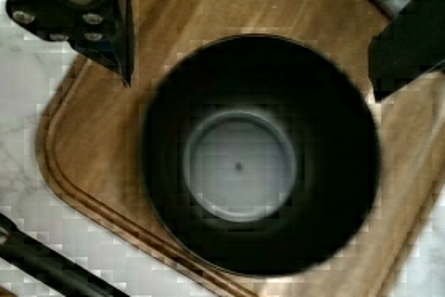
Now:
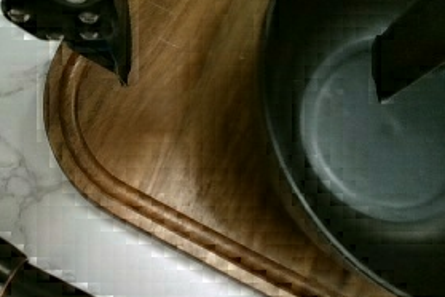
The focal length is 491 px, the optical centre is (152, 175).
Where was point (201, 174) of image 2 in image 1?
[124, 186]
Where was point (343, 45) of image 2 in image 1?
[215, 115]
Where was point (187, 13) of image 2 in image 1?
[124, 89]
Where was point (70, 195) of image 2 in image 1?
[48, 192]
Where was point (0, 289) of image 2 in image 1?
[3, 239]
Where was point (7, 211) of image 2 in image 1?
[12, 199]
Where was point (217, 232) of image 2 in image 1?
[131, 220]
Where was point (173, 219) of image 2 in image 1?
[105, 211]
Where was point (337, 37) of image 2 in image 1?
[211, 110]
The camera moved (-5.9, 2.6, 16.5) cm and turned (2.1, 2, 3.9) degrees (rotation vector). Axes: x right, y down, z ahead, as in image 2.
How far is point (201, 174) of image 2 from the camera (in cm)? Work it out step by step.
In image 1: (124, 186)
Lens distortion: small
With the camera's turn undone = (124, 186) rotated by (-2.1, -2, -3.9) degrees = (108, 207)
Shift in x = 108 - 201 = -93 px
Pixels from centre = 108 - 152 = -44 px
Depth = (focal length × move right - pixels from centre × move ahead) / shift = (491 × (-5.9) - (-44) × 16.5) / (-93) = (-2896.9 - (-726)) / (-93) = -2170.9 / (-93) = 23.3 cm
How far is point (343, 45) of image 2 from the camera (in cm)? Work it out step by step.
In image 1: (215, 115)
Lens distortion: small
With the camera's turn undone = (215, 115) rotated by (-2.1, -2, -3.9) degrees = (194, 130)
Shift in x = 194 - 343 = -149 px
Pixels from centre = 194 - 152 = 42 px
Depth = (focal length × move right - pixels from centre × move ahead) / shift = (491 × (-5.9) - 42 × 16.5) / (-149) = (-2896.9 - 693) / (-149) = -3589.9 / (-149) = 24.1 cm
